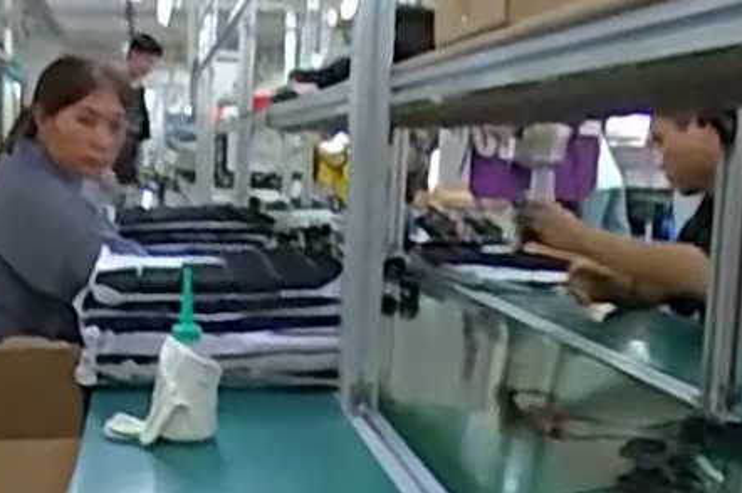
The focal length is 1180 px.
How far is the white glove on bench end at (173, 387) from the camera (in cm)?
124.0
